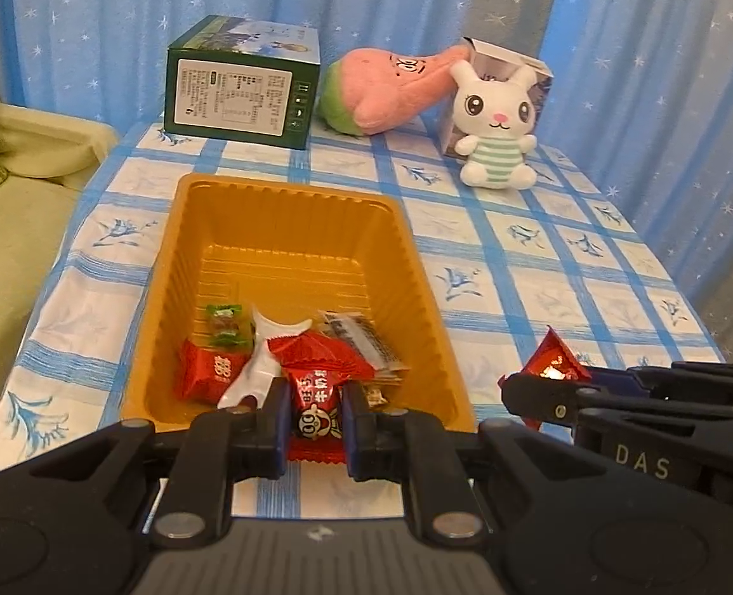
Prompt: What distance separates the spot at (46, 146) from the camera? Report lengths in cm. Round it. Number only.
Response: 93

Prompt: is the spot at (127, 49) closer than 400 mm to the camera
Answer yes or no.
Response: no

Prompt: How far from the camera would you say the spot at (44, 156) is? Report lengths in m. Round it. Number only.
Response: 0.94

